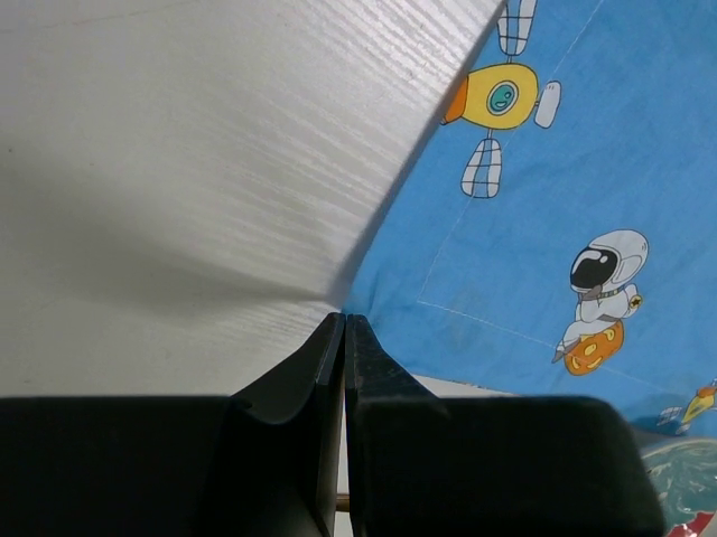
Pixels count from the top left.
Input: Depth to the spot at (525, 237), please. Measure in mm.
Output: 170 mm
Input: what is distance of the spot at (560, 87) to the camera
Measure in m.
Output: 0.14 m
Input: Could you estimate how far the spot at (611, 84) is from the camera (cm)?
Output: 15 cm
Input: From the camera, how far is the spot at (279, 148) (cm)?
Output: 12 cm
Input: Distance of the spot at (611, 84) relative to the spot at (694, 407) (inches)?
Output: 9 in
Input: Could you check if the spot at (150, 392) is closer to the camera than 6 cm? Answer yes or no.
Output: no
